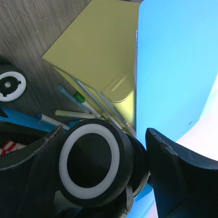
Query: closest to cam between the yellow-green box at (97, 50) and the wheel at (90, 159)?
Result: The wheel.
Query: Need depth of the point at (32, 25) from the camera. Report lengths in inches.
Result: 10.8 inches.
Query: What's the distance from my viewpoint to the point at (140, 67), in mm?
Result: 174 millimetres.
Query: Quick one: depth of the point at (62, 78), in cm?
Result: 35.6 centimetres.
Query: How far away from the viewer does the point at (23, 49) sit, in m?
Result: 0.281 metres.
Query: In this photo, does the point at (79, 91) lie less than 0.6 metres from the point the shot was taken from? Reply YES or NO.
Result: YES.
